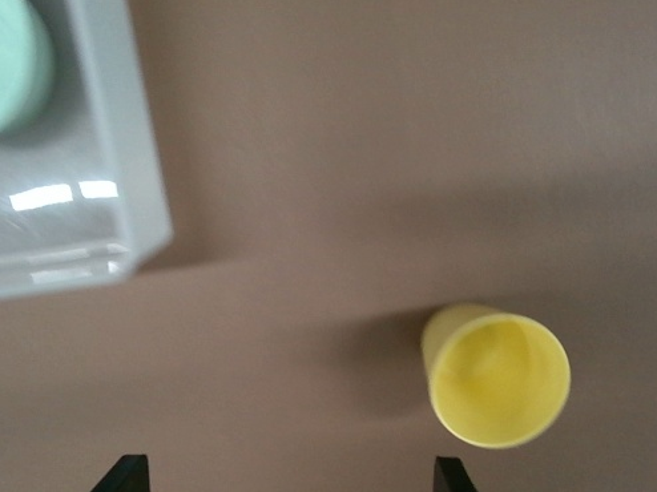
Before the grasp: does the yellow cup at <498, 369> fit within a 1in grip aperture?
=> No
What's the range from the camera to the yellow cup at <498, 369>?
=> 348mm
